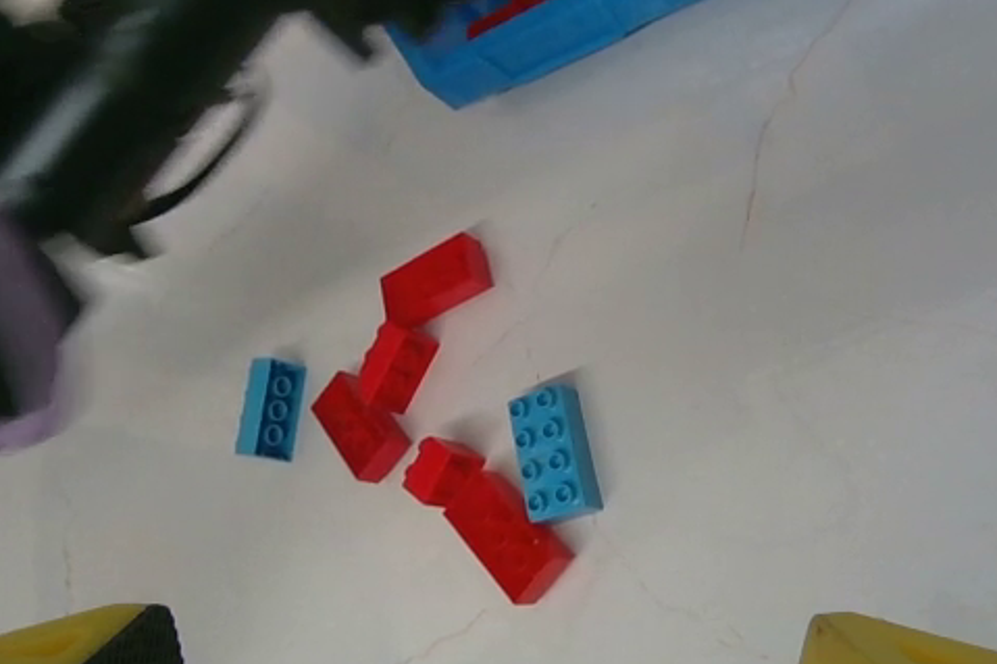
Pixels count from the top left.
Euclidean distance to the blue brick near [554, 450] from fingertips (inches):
12.1
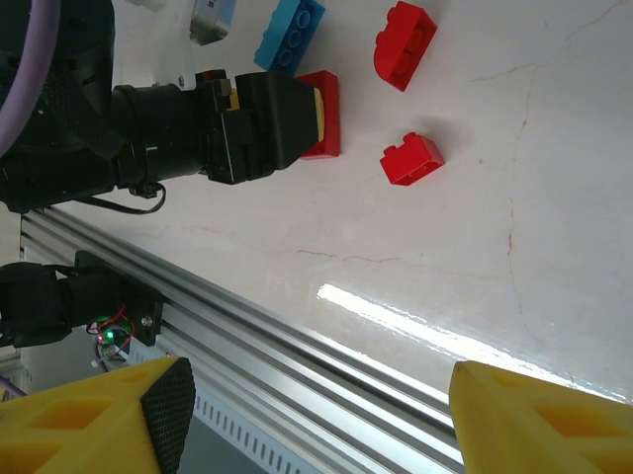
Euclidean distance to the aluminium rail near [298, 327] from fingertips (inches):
10.4
